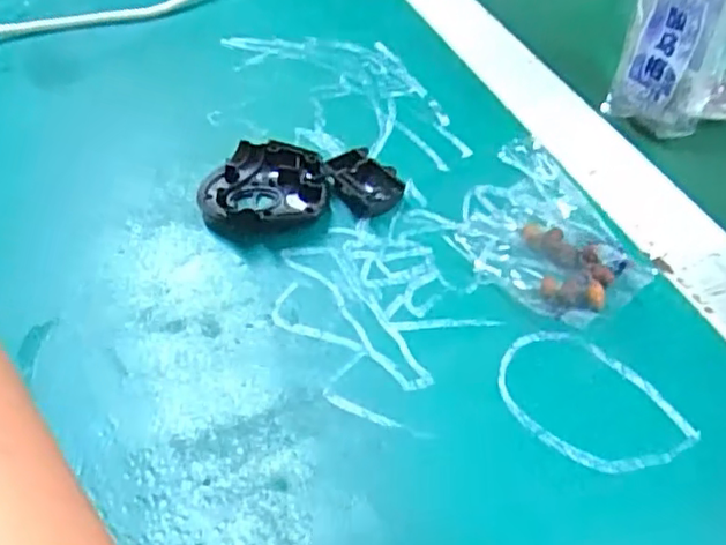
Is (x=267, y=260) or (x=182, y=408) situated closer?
(x=182, y=408)

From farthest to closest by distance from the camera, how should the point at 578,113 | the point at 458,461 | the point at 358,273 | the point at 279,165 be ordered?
1. the point at 578,113
2. the point at 279,165
3. the point at 358,273
4. the point at 458,461

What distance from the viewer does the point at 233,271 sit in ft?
1.091

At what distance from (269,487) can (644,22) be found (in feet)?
0.959

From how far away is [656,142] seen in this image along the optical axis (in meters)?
0.407

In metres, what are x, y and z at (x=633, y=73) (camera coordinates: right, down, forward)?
(0.139, -0.103, 0.391)

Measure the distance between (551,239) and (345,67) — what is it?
0.180m

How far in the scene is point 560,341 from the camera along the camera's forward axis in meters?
0.298

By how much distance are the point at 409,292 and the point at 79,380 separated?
0.140 m

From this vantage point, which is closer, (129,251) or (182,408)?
(182,408)

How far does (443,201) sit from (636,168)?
0.100 meters

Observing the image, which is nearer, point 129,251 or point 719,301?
point 719,301

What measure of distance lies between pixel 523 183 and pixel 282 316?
135 mm

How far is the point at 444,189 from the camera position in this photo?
1.211ft

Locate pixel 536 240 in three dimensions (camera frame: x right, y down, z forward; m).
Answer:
(0.076, -0.014, 0.332)

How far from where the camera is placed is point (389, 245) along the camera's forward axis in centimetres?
33.9

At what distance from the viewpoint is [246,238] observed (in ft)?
1.133

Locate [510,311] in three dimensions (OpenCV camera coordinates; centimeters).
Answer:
(6.0, 1.6, 30.9)

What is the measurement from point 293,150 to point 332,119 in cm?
5.9

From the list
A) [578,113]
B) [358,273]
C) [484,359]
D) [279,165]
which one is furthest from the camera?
[578,113]

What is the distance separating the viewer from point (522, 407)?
0.921 ft

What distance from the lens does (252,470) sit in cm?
26.5

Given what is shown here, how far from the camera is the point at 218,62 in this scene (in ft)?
1.506
